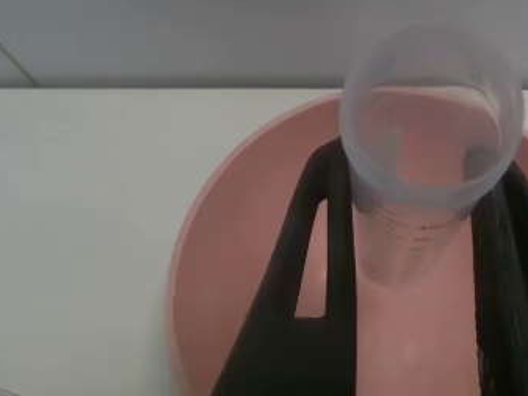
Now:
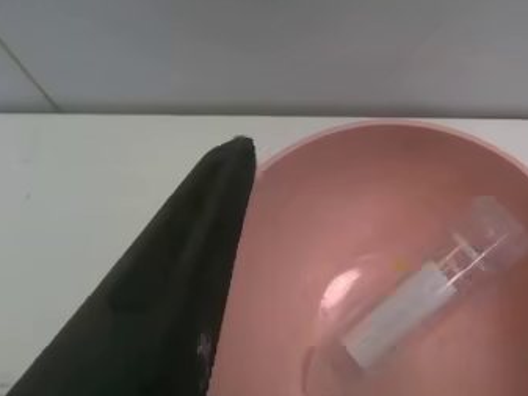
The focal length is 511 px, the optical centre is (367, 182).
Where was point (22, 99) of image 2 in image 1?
[0, 75]
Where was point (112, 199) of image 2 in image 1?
[95, 181]
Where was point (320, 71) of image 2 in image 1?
[314, 41]
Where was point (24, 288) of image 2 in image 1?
[4, 276]
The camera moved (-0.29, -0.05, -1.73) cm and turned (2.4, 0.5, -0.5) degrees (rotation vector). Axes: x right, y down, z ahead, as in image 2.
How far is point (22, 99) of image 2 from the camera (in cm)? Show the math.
In image 1: (0, 75)
Lens distortion: too large to triangulate
Depth ≈ 30.8 cm
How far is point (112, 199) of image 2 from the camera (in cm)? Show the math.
In image 1: (95, 181)
Lens distortion: small
Without the rotation = (95, 181) rotated by (-2.4, -0.5, 0.5) degrees = (89, 200)
Disparity in x = 89 - 112 = -23 px
Pixels from centre = 89 - 367 = -278 px
Depth = (focal length · move right - pixels from centre · move ahead) / disparity = (511 · (-0.29) - (-278) · (-1.73)) / (-23) = (-148.19 - 480.94) / (-23) = -629.13 / (-23) = 27.4 cm
